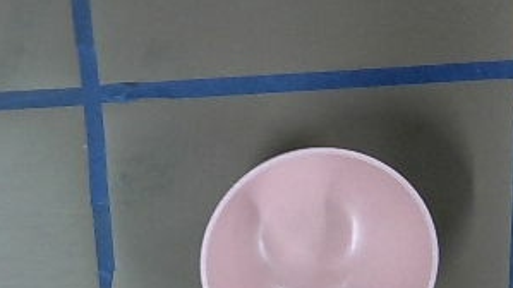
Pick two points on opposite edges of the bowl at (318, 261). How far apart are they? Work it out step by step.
True size ≈ 11.9 cm
Edges: (201, 260), (438, 260)
Size in the image = 438 - 201 = 237 px
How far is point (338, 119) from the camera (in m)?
0.43
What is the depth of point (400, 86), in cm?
42.9
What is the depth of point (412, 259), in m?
0.41
